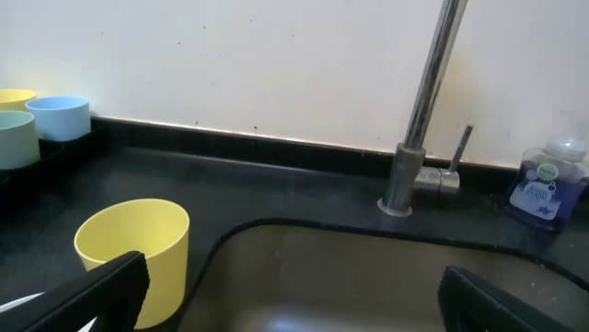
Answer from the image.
1. In the camera image, which one lacks the other on its right side: the yellow cup at 142,225 or the faucet at 409,176? Format: JSON
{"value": "the faucet"}
2. In a mirror-image copy of this picture, where would the faucet at 409,176 be relative to the yellow cup at 142,225: right or left? Format: JSON
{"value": "left"}
3. If the camera fired its flash, would the yellow cup at 142,225 catch more of that light than the faucet at 409,176? Format: JSON
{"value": "yes"}
